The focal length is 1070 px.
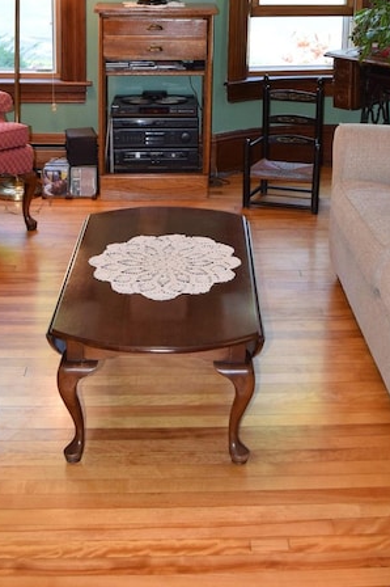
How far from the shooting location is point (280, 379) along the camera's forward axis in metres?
3.79

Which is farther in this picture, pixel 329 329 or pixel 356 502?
pixel 329 329

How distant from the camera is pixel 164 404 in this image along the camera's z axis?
362cm

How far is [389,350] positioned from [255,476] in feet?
2.08

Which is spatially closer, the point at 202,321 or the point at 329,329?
the point at 202,321

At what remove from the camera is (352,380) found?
3.79 metres

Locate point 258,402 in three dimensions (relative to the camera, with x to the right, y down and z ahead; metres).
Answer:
(0.21, 0.36, 3.62)

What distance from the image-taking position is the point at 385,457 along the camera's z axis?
331 cm

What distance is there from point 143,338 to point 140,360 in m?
0.84

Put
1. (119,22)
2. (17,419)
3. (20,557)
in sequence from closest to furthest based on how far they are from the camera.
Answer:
(20,557) → (17,419) → (119,22)

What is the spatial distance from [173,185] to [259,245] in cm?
89

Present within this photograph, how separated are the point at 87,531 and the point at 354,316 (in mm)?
1711

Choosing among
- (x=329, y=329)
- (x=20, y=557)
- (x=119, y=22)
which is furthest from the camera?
(x=119, y=22)

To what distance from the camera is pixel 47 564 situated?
2.82 meters

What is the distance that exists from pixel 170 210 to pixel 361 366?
0.95 metres

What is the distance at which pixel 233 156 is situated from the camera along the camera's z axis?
6.27 m

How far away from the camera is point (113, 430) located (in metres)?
3.46

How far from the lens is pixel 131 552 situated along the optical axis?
2.87 meters

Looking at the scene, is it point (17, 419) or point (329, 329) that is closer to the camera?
point (17, 419)

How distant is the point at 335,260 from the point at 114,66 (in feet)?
6.06

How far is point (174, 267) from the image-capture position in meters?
3.57

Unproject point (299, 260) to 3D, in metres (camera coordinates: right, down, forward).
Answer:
(0.48, -0.15, 4.89)

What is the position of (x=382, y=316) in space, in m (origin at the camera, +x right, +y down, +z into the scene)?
(0.63, 0.07, 3.58)
